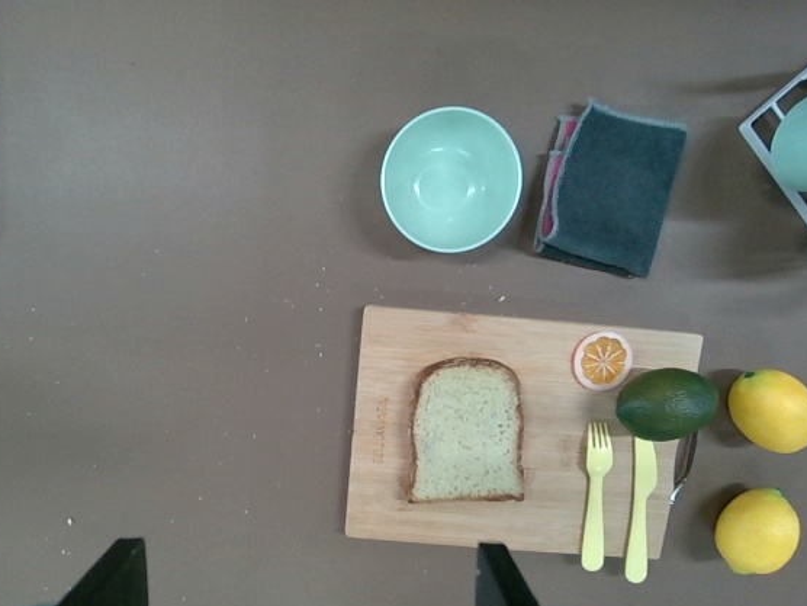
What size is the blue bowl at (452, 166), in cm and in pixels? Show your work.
Actual size ≈ 12.2 cm
Opposite edges: (451, 106), (451, 252)
Apparent size = 252 - 106 = 146 px
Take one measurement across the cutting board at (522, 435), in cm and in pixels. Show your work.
Actual size ≈ 23.7 cm
Opposite edges: (513, 549), (532, 320)
Apparent size = √((532 - 513)² + (549 - 320)²) = 230 px
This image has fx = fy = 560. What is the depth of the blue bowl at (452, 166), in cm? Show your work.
Depth = focal length × actual size / apparent size = 560 × 12.2 / 146 = 46.8 cm
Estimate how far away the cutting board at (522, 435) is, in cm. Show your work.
Depth = focal length × actual size / apparent size = 560 × 23.7 / 230 = 57.7 cm
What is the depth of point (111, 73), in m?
0.515
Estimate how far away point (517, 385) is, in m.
0.534
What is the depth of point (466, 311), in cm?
55.0
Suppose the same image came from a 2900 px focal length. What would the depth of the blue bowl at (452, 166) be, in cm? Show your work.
Depth = focal length × actual size / apparent size = 2900 × 12.2 / 146 = 242.3 cm
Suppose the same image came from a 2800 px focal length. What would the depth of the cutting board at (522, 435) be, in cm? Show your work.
Depth = focal length × actual size / apparent size = 2800 × 23.7 / 230 = 288.5 cm
